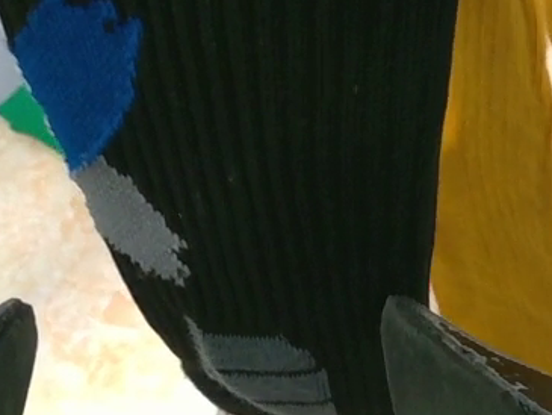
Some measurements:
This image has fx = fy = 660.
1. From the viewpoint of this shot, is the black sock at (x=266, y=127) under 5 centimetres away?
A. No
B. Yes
A.
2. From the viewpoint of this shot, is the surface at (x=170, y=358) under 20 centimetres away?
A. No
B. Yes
A.
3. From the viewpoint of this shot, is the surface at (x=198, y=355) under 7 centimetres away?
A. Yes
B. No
B.
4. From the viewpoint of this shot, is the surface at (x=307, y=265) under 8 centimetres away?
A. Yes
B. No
B.
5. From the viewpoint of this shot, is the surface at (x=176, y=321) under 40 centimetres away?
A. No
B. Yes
B.
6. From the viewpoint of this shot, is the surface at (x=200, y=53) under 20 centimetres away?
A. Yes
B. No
A.
